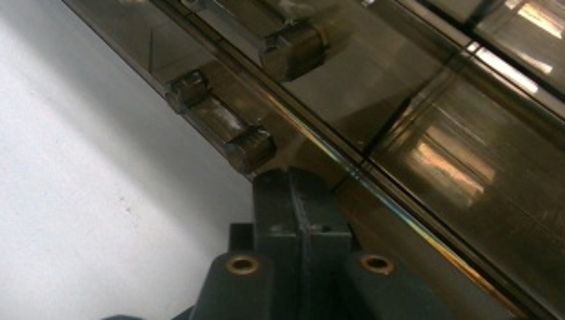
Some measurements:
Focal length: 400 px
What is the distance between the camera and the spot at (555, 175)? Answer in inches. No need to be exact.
I'd say 3 in.
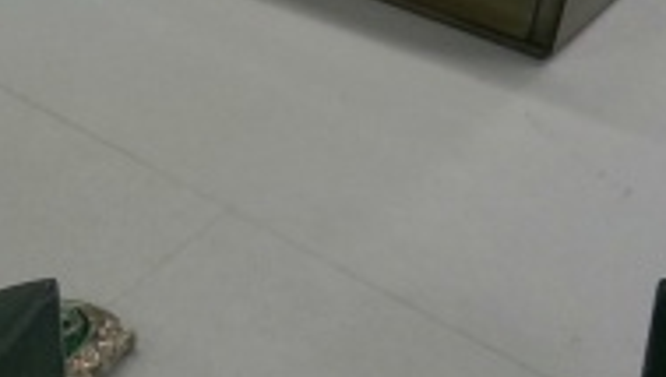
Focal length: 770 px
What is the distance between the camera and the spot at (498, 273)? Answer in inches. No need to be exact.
I'd say 8 in.
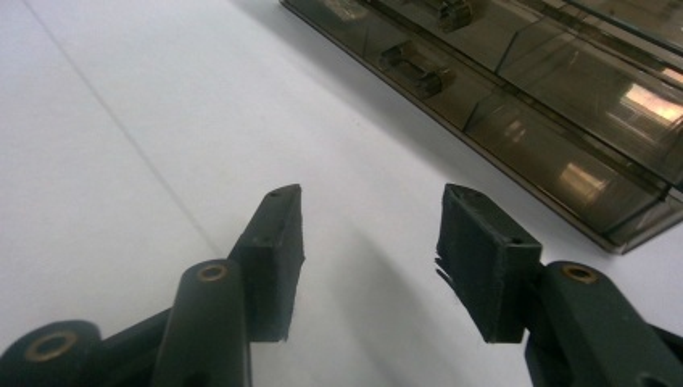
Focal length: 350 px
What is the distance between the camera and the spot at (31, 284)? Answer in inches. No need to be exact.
I'd say 5 in.
